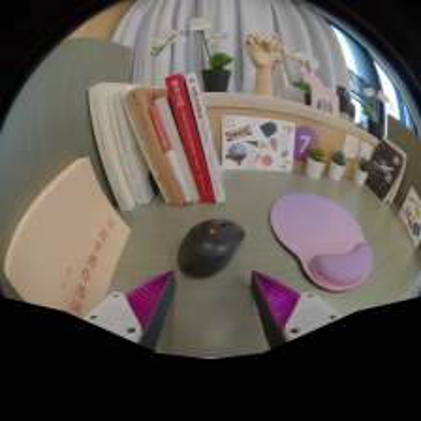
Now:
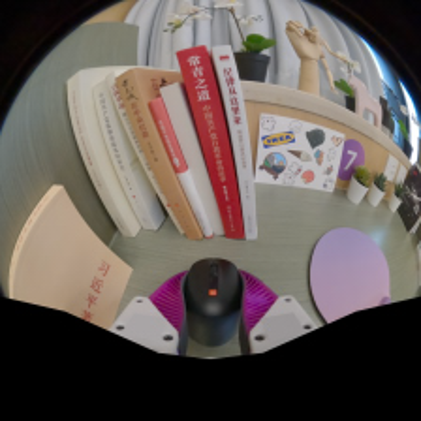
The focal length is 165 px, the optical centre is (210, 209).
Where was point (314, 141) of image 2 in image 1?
[268, 132]
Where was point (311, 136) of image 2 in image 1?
[264, 128]
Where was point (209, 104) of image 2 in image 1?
[183, 108]
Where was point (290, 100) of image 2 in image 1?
[245, 103]
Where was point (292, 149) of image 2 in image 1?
[250, 140]
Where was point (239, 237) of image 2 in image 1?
[211, 201]
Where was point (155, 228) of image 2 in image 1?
[147, 201]
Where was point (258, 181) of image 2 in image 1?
[225, 168]
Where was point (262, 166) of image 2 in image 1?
[227, 155]
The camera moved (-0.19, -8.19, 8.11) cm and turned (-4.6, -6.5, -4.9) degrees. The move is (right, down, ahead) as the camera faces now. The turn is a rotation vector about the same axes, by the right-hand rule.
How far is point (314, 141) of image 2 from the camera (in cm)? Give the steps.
Same point in image 1: (268, 132)
Lens distortion: too large to triangulate
Depth ≈ 27.4 cm
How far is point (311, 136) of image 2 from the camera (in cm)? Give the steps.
Same point in image 1: (264, 128)
Lens distortion: too large to triangulate
Depth ≈ 27.0 cm
